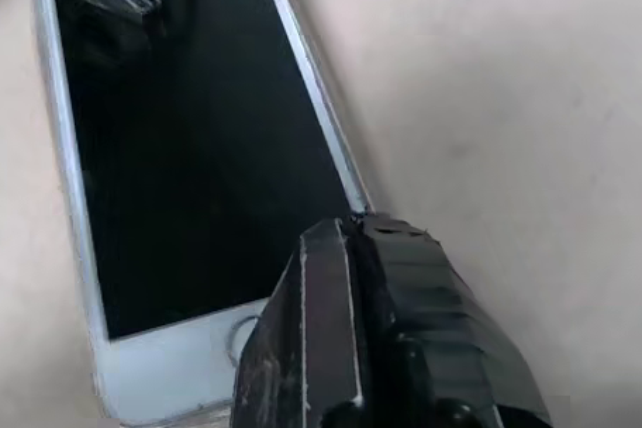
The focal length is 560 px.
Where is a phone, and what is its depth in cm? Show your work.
Position in the image: (202, 147)
Endpoints: (64, 182), (342, 135)
Span in pixels = sqrt((342 - 64)^2 + (182 - 135)^2) = 282 px
Physical span ≈ 6.1 cm
Distance = focal length * physical span / span in pixels = 560 * 6.1 / 282 = 12.1 cm
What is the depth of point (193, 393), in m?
0.099
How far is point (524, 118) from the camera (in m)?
0.116
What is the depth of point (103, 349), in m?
0.105
